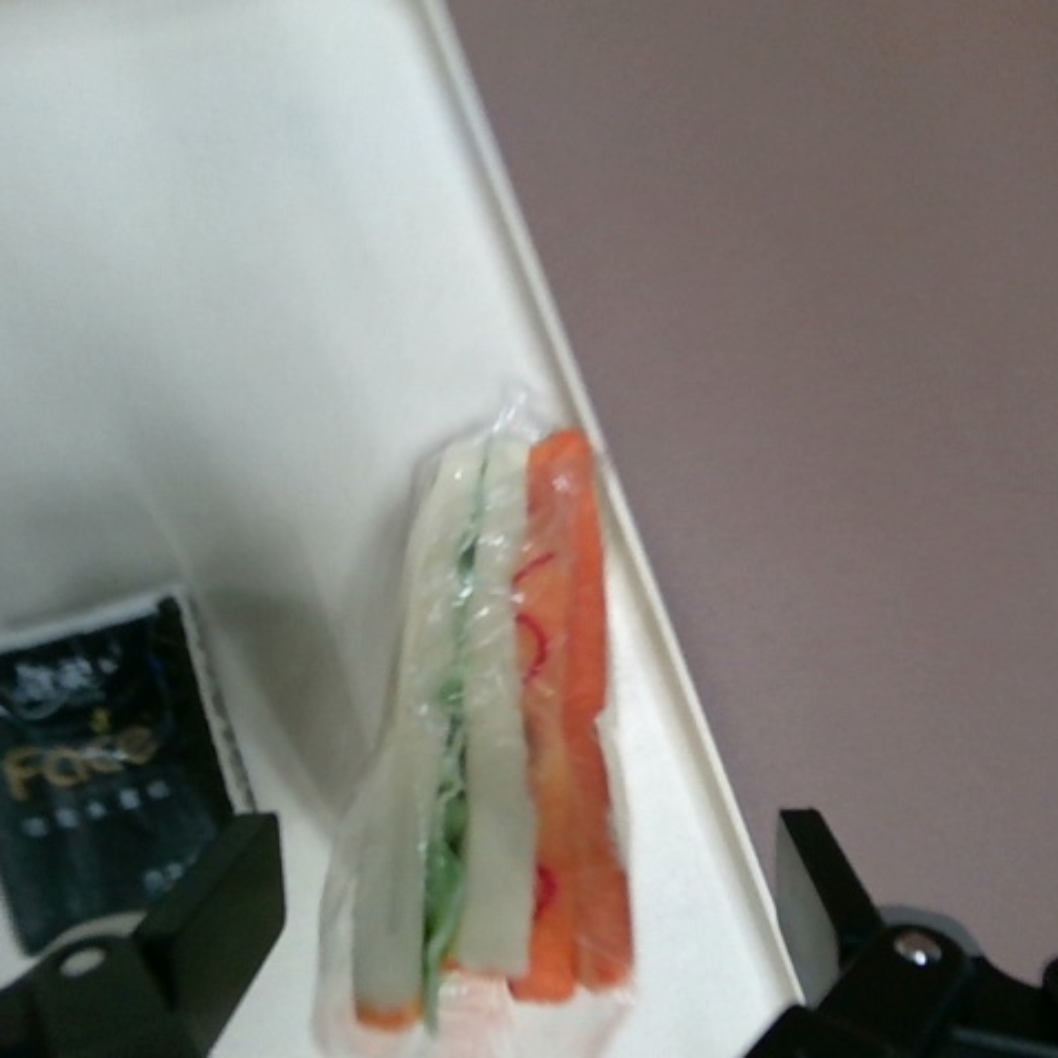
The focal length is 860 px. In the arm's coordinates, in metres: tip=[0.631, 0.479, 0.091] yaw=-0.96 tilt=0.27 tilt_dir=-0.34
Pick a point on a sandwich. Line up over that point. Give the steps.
Sandwich: pixel (520, 861)
Going straight down, the gripper lands at: (516, 778)
Gap right in the image ~ 0.000 m
Gap up in the image ~ -0.016 m
Image right, in the arm's axes = (cos(yaw), sin(yaw)) = (cos(-0.96), sin(-0.96)) = (0.574, -0.819)
Image up, in the arm's axes = (-sin(yaw), cos(yaw)) = (0.819, 0.574)
Move = gap right * image right + gap up * image up = 0.000 * (0.574, -0.819) + (-0.016) * (0.819, 0.574) = (-0.013, -0.009) m
Goal = tip + move = (0.631, 0.479) + (-0.013, -0.009) = (0.618, 0.470) m
Distance to move = sqrt((-0.013)**2 + (-0.009)**2) = 0.016 m
Lined up already (within 0.02 m)? 0.016 < 0.02, so yes
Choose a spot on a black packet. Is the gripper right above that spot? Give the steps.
Black packet: pixel (85, 761)
Going straight down, the gripper lands at: (516, 778)
Gap right in the image ~ -0.097 m
Gap up in the image ~ 0.001 m
Image right, in the arm's axes = (cos(yaw), sin(yaw)) = (cos(-0.96), sin(-0.96)) = (0.574, -0.819)
Image up, in the arm's axes = (-sin(yaw), cos(yaw)) = (0.819, 0.574)
Move = gap right * image right + gap up * image up = -0.097 * (0.574, -0.819) + 0.001 * (0.819, 0.574) = (-0.055, 0.080) m
Goal = tip + move = (0.631, 0.479) + (-0.055, 0.080) = (0.576, 0.559) m
Distance to move = sqrt((-0.055)**2 + 0.080**2) = 0.097 m
Lined up (within 0.02 m)? 0.097 >= 0.02, so no
